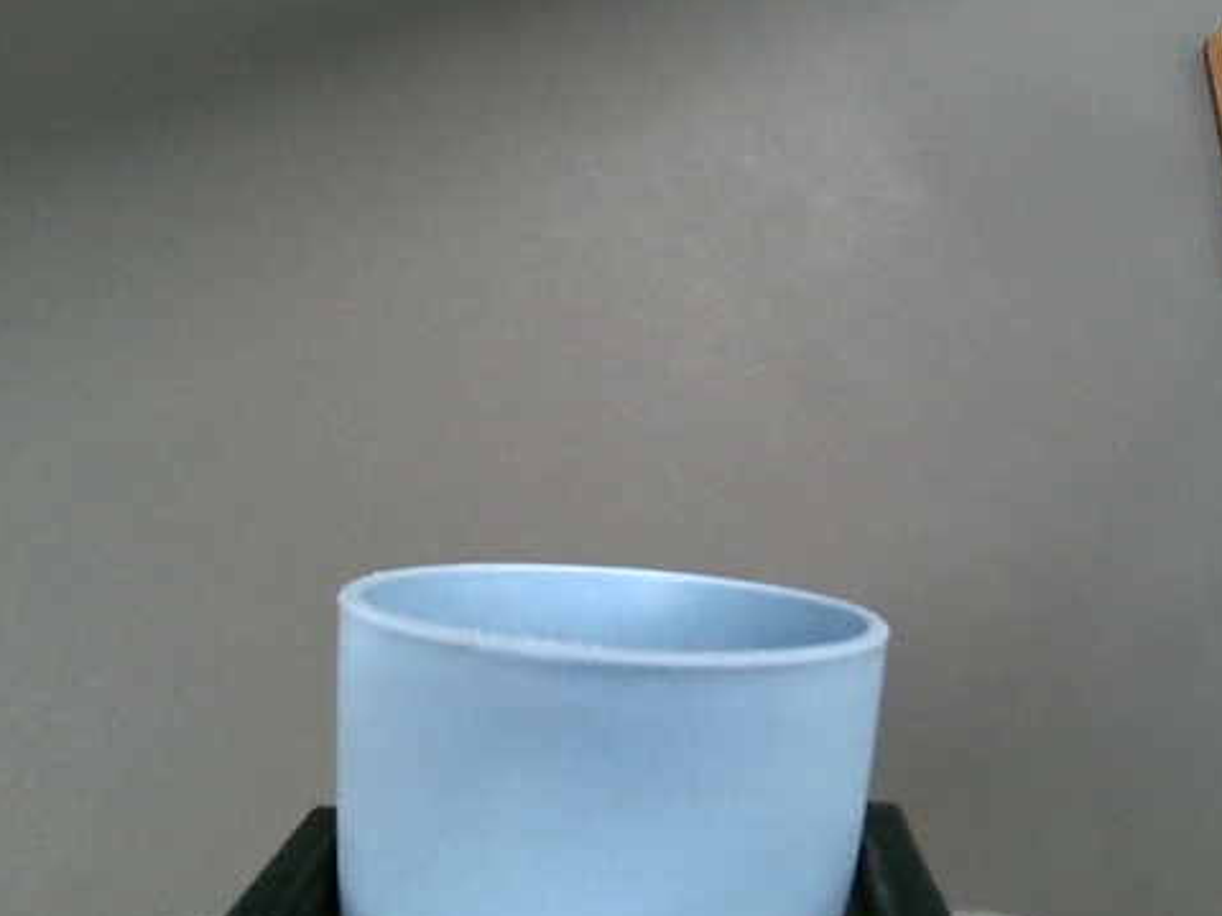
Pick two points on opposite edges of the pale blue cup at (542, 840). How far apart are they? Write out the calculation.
Actual size ≈ 6.6 cm
Edges: (340, 838), (855, 844)
Size in pixels = √((855 − 340)² + (844 − 838)²) = 515 px
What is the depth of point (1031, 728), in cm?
42.8
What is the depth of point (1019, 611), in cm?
43.9
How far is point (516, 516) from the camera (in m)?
0.39
